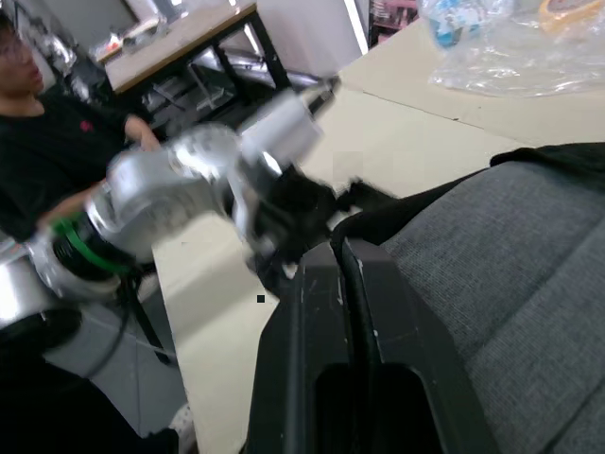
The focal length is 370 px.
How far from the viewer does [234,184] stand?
0.249 metres

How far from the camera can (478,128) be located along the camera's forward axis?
0.400 meters

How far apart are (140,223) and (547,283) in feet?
0.833

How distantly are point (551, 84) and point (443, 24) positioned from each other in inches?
9.59

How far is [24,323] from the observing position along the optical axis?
0.892 ft

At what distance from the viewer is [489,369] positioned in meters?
0.080

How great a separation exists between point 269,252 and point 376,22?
1.100 metres

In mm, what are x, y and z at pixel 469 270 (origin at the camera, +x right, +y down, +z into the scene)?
(43, 12, 97)

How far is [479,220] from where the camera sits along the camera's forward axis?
0.108 m

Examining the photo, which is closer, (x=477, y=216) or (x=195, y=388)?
(x=477, y=216)

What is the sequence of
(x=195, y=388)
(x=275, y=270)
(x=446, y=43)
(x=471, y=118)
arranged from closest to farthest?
(x=275, y=270), (x=195, y=388), (x=471, y=118), (x=446, y=43)

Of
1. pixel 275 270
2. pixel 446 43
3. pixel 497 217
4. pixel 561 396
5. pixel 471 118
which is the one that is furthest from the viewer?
pixel 446 43

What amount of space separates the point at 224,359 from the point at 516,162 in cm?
27.6

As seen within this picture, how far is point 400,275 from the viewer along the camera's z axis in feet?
0.239

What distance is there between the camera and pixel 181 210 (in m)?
0.277

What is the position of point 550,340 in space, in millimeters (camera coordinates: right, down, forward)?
(56, 27, 83)

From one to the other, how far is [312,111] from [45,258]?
0.749 feet

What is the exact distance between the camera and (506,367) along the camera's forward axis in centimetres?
8.0

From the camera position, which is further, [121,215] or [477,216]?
[121,215]

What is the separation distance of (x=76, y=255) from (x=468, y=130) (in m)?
0.394

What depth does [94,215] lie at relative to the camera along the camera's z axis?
0.270 metres

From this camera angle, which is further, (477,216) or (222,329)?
(222,329)

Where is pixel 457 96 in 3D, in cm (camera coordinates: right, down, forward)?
(19.2, -15.9, 46.3)
